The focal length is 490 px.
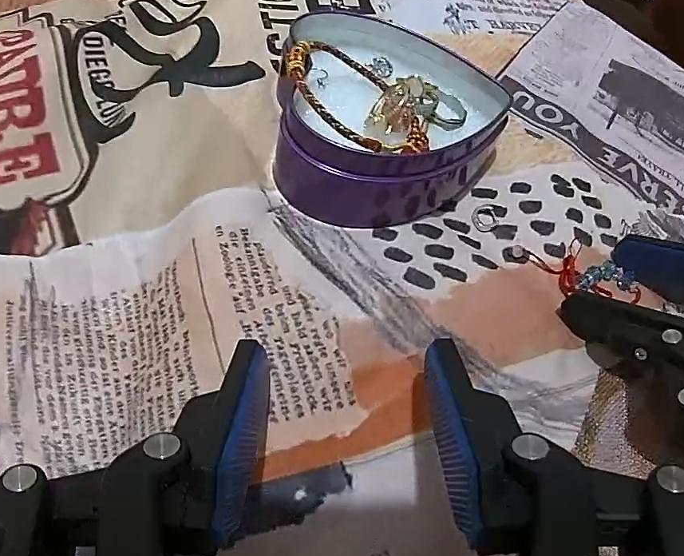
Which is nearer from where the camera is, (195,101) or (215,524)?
(215,524)

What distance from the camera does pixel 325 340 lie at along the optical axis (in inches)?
5.67

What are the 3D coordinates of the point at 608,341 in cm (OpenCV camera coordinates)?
(9.0, 2.3, 14.8)

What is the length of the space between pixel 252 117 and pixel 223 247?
6.9 cm

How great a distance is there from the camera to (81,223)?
17.0 cm

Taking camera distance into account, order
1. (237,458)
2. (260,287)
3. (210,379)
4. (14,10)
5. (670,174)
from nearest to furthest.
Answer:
1. (237,458)
2. (210,379)
3. (260,287)
4. (670,174)
5. (14,10)

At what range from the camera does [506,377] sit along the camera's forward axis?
0.469 feet

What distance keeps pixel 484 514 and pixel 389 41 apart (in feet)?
0.647

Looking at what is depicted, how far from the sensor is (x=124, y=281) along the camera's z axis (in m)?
0.160

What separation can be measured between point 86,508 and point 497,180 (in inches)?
7.62

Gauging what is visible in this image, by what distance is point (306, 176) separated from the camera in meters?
0.161

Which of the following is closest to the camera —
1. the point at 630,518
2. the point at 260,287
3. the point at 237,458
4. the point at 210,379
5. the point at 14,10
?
the point at 630,518

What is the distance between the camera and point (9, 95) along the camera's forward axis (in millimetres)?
184

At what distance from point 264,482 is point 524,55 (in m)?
0.272

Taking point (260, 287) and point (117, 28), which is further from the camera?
point (117, 28)

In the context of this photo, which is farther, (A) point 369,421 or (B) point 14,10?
(B) point 14,10

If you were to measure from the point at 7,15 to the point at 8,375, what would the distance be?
37.3 cm

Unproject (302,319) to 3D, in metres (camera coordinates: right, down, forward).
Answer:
(-0.012, 0.013, 0.146)

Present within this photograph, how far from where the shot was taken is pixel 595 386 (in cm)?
14.3

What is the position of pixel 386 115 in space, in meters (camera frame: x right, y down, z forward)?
(0.017, -0.061, 0.179)

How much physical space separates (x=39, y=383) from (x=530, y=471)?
5.53 inches

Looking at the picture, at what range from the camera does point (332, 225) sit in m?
0.174

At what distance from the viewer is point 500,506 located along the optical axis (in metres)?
0.072
